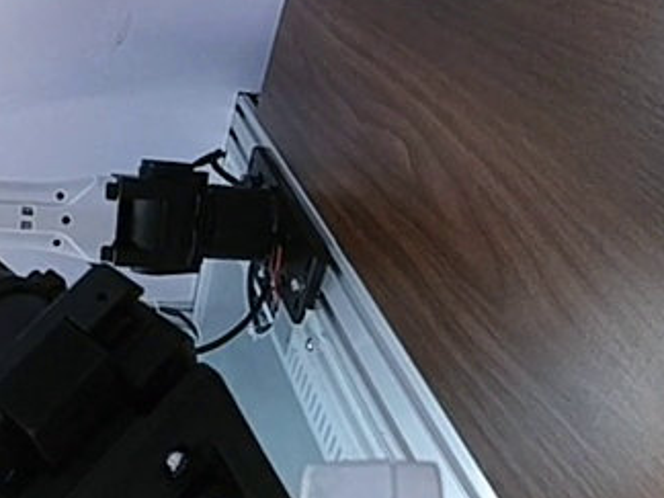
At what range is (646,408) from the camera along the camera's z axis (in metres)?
0.24

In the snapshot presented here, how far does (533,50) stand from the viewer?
31.2 cm

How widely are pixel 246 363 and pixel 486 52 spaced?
413 millimetres

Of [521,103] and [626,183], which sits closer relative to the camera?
[626,183]

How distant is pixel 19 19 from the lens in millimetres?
620

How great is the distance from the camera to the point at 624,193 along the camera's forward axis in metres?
0.26

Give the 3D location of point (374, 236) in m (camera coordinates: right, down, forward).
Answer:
(0.027, -0.008, 0.447)

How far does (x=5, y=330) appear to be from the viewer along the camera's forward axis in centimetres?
17.1

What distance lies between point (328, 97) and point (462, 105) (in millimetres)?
186

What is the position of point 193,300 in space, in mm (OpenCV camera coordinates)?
(-173, 63, 860)

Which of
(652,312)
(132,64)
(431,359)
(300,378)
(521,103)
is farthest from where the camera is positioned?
(132,64)

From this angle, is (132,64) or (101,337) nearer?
(101,337)

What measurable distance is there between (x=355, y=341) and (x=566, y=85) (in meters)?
0.24

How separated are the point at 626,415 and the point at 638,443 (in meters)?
0.01

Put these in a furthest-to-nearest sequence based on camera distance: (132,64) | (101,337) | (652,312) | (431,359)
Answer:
(132,64), (431,359), (652,312), (101,337)

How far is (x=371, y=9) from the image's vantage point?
0.47 m

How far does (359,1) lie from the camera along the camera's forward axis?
0.49m

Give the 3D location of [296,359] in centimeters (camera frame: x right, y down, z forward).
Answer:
(-2.9, 8.8, 54.7)

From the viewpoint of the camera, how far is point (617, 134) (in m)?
0.26

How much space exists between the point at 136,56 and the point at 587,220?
0.54m

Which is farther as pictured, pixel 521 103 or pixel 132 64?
pixel 132 64

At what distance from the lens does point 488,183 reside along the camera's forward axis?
0.34 m

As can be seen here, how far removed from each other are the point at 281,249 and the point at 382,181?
150mm
